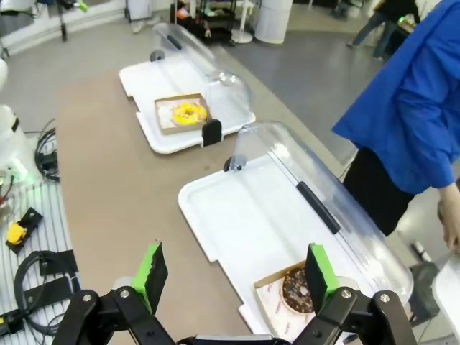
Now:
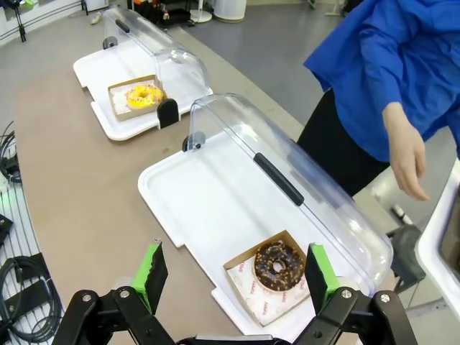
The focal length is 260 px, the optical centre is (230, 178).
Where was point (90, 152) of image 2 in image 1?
[132, 160]
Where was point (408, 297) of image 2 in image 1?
[419, 332]
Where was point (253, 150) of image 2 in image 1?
[296, 178]
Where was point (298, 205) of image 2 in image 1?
[334, 234]
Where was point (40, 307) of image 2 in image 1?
[60, 302]
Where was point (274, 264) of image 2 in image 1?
[302, 288]
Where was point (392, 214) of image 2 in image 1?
[412, 250]
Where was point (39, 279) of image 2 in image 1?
[63, 275]
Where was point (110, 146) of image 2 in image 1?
[153, 158]
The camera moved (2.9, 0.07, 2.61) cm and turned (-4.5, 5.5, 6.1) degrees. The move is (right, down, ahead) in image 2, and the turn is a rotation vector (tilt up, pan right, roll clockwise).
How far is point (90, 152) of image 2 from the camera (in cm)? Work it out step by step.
In image 1: (132, 160)
Lens distortion: too large to triangulate
Depth ≈ 56.1 cm
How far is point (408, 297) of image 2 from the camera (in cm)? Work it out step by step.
In image 1: (419, 332)
Lens distortion: too large to triangulate
Depth ≈ 129.3 cm
